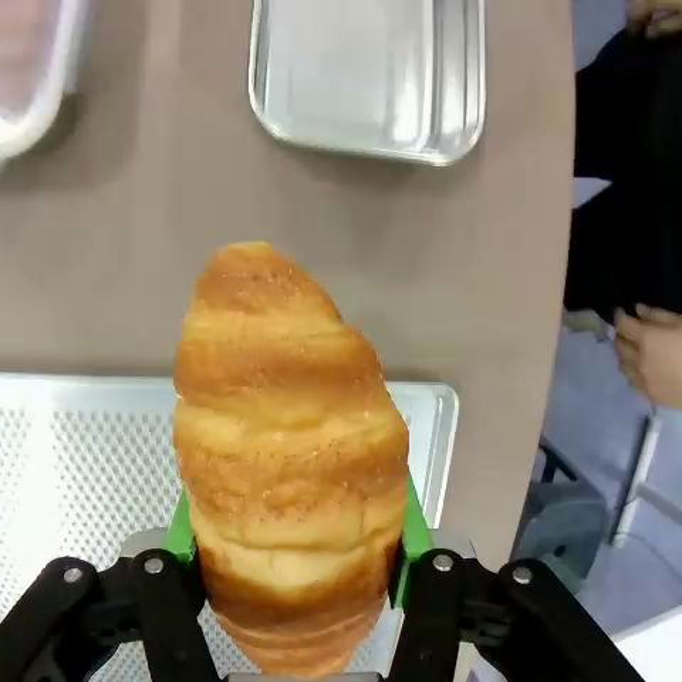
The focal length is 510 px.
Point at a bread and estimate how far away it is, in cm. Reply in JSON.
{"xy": [290, 436], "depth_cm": 9.8}
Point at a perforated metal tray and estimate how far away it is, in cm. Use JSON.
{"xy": [13, 472], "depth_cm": 30.0}
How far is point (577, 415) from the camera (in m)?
1.43
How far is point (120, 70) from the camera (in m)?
0.26
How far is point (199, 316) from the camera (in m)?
0.11
